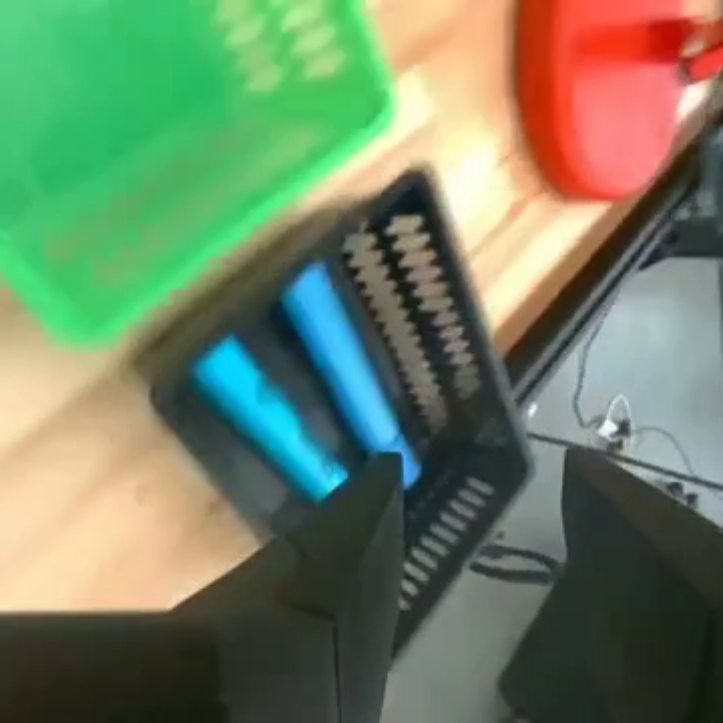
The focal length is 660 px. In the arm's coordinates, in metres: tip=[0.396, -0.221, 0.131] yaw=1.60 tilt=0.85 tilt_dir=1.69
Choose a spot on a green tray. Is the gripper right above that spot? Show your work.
Green tray: pixel (115, 127)
Going straight down, the gripper lands at: (198, 370)
Error right in the image: about 0.010 m, after correcting for the viewing angle (in raw pixels, the point is left of the landing spot)
Error up in the image: about 0.061 m
Image right, in the arm's axes = (cos(yaw), sin(yaw)) = (cos(1.60), sin(1.60)) = (-0.029, 1.000)
Image up, in the arm's axes = (-sin(yaw), cos(yaw)) = (-1.000, -0.029)
Move = error right * image right + error up * image up = 0.010 * (-0.029, 1.000) + 0.061 * (-1.000, -0.029) = (-0.061, 0.008) m
New position = tip + move = (0.396, -0.221) + (-0.061, 0.008) = (0.335, -0.213) m
Length of the move = sqrt((-0.061)^2 + 0.008^2) = 0.062 m
Lined up (within 0.02 m)? 0.062 >= 0.02, so no
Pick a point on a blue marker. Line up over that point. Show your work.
Blue marker: pixel (235, 384)
Going straight down, the gripper lands at: (198, 370)
Error right in the image: about 0.031 m
Error up in the image: about -0.020 m
Image right, in the arm's axes = (cos(yaw), sin(yaw)) = (cos(1.60), sin(1.60)) = (-0.029, 1.000)
Image up, in the arm's axes = (-sin(yaw), cos(yaw)) = (-1.000, -0.029)
Move = error right * image right + error up * image up = 0.031 * (-0.029, 1.000) + (-0.020) * (-1.000, -0.029) = (0.019, 0.032) m
New position = tip + move = (0.396, -0.221) + (0.019, 0.032) = (0.415, -0.189) m
Length of the move = sqrt(0.019^2 + 0.032^2) = 0.037 m
Already lined up (within 0.02 m)? 0.037 >= 0.02, so no
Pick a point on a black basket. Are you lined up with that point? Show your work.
Black basket: pixel (392, 258)
Going straight down, the gripper lands at: (198, 370)
Error right in the image: about 0.093 m
Error up in the image: about 0.017 m
Image right, in the arm's axes = (cos(yaw), sin(yaw)) = (cos(1.60), sin(1.60)) = (-0.029, 1.000)
Image up, in the arm's axes = (-sin(yaw), cos(yaw)) = (-1.000, -0.029)
Move = error right * image right + error up * image up = 0.093 * (-0.029, 1.000) + 0.017 * (-1.000, -0.029) = (-0.020, 0.093) m
New position = tip + move = (0.396, -0.221) + (-0.020, 0.093) = (0.376, -0.128) m
Length of the move = sqrt((-0.020)^2 + 0.093^2) = 0.095 m
Lined up (within 0.02 m)? 0.095 >= 0.02, so no
